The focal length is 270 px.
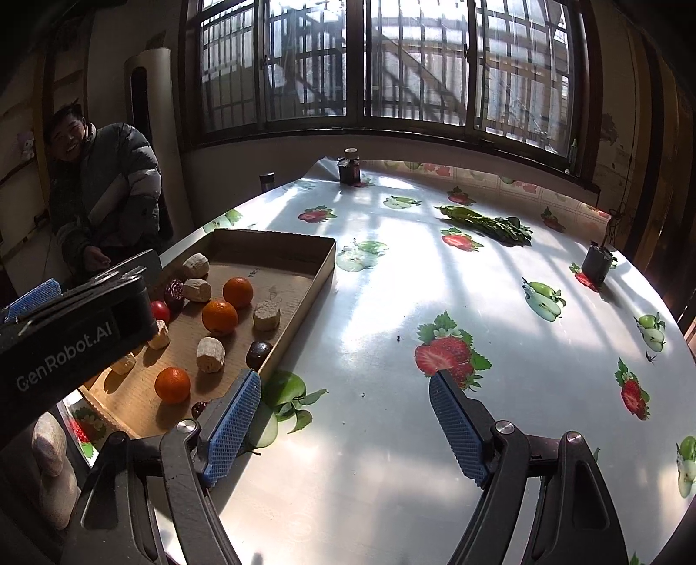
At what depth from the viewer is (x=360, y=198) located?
22.12 inches

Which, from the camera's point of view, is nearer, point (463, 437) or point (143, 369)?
point (463, 437)

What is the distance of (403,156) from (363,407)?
4.199 ft

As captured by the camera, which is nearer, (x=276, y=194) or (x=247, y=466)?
(x=247, y=466)

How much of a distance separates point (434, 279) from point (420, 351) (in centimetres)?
12.0

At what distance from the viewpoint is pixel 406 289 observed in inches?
11.98

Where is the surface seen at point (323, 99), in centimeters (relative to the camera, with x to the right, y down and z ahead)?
(-11.8, -116.2, 122.4)

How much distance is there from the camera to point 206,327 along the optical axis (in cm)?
22.9

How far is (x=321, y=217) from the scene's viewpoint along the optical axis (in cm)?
47.6

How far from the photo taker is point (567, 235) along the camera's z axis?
0.474 metres

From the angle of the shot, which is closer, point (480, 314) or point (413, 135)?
point (480, 314)

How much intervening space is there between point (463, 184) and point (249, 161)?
137.9 cm

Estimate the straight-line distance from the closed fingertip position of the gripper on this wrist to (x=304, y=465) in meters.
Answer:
0.085

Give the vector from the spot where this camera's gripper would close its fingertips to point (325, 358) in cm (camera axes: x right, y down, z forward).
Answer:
(-1.7, 1.5, 10.0)

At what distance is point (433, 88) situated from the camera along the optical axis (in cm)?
100.0

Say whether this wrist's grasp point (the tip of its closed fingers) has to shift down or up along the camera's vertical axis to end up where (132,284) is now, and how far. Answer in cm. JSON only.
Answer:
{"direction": "up", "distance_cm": 4.1}

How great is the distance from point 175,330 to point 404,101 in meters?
1.474

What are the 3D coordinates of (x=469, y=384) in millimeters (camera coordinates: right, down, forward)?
(108, 72, 203)

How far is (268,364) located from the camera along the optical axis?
19.0cm

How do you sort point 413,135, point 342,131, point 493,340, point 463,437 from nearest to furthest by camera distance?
point 463,437, point 493,340, point 413,135, point 342,131

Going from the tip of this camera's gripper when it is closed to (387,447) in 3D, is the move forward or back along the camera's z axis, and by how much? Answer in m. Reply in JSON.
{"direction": "forward", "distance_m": 0.037}

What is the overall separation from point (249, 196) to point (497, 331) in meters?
1.744

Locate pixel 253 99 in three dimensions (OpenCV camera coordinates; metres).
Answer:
(-0.614, -1.363, 1.359)

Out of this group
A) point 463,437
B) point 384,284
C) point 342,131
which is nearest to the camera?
point 463,437

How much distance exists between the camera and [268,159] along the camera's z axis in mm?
1408

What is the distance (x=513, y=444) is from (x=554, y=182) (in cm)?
143.4

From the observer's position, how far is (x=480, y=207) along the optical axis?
55.4 cm
